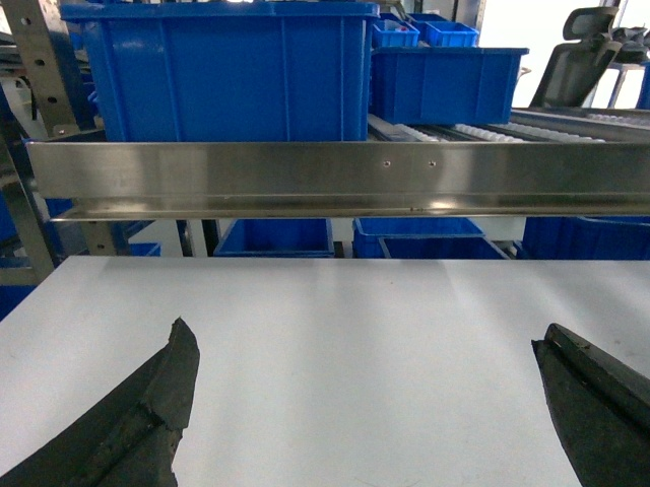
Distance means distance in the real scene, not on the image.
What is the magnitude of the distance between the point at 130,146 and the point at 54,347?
25.0cm

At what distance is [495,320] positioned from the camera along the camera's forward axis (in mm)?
506

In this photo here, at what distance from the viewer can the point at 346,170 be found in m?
0.523

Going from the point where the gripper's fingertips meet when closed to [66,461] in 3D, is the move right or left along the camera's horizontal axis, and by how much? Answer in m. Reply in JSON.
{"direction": "left", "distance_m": 0.053}

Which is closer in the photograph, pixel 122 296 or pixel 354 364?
pixel 354 364

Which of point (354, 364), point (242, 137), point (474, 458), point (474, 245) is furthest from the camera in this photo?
point (474, 245)

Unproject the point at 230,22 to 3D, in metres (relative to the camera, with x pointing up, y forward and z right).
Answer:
(0.256, 0.455, -0.120)

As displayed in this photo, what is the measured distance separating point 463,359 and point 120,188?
0.469m

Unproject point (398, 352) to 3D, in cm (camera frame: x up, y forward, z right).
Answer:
(-11.2, 45.1, 6.8)

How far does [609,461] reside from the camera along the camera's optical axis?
0.246ft

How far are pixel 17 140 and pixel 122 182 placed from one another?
0.833 feet

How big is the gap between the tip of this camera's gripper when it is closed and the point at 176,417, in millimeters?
48

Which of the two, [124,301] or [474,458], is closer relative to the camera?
[474,458]

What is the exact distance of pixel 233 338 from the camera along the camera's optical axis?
46.7 cm

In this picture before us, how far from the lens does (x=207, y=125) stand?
507 millimetres

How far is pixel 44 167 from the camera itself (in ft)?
1.665

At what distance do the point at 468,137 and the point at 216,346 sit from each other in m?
0.699

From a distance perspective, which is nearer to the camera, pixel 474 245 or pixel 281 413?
pixel 281 413

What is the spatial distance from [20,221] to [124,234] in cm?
15.5

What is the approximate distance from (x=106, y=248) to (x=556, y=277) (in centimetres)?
74.3

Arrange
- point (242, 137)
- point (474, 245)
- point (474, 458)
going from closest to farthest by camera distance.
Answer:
point (474, 458), point (242, 137), point (474, 245)

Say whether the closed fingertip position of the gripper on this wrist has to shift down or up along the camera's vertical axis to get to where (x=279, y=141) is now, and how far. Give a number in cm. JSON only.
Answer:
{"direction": "up", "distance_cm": 15.8}

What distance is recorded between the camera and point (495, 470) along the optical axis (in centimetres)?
33.3

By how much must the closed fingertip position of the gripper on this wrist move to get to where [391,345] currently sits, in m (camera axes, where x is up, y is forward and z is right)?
(-0.084, 0.361, 0.052)

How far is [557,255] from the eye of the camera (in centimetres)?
97.2

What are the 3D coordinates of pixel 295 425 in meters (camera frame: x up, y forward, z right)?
(-0.158, 0.367, -0.038)

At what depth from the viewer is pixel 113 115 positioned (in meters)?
0.500
